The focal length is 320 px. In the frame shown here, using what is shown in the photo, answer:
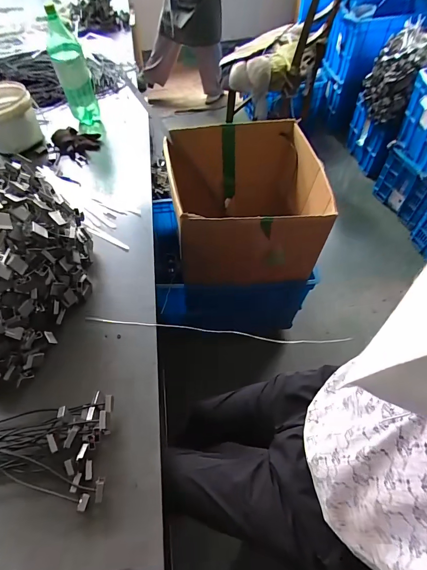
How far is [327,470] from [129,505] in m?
0.354

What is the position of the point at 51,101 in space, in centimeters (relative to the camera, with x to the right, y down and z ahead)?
(-70.8, -78.4, 147.4)

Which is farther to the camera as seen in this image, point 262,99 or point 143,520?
point 262,99

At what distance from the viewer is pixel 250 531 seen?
0.508 meters

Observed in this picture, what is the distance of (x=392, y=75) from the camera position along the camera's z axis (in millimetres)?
2142

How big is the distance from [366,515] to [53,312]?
68.3cm

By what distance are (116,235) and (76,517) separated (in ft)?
2.254

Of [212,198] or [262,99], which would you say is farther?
[262,99]

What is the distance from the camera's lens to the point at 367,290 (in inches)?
68.73

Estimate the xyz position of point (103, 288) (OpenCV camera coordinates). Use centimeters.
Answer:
(-29.4, 1.5, 83.9)

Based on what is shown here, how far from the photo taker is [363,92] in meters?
2.299

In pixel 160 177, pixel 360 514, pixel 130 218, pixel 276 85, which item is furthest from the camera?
pixel 276 85

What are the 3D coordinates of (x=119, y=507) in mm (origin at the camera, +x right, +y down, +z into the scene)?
(-162, 387, 504)

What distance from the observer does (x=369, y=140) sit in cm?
236.9

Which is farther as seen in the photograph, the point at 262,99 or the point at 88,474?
the point at 262,99

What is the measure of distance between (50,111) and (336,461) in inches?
62.18

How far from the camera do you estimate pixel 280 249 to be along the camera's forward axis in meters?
1.078

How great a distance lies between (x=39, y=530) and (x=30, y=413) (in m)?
0.213

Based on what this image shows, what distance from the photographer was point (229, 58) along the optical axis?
6.594ft

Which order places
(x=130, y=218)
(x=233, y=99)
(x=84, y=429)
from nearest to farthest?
1. (x=84, y=429)
2. (x=130, y=218)
3. (x=233, y=99)

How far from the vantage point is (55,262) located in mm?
690

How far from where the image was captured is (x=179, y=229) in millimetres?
1009

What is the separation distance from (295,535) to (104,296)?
0.661 meters
